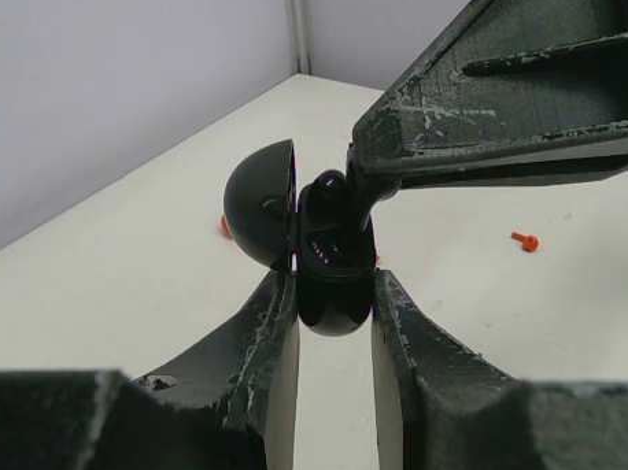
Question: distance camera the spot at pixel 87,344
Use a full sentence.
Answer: The distance between the lens and the spot at pixel 87,344 is 50.7 cm.

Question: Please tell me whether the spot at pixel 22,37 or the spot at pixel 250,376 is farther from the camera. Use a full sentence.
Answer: Out of the spot at pixel 22,37 and the spot at pixel 250,376, the one further from the camera is the spot at pixel 22,37.

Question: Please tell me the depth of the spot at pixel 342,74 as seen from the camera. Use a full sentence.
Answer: From where the picture was taken, the spot at pixel 342,74 is about 97.2 cm away.

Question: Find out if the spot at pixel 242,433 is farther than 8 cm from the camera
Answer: no

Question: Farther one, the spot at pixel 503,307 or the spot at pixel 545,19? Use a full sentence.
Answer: Comparing the spot at pixel 545,19 and the spot at pixel 503,307, the more distant object is the spot at pixel 503,307.

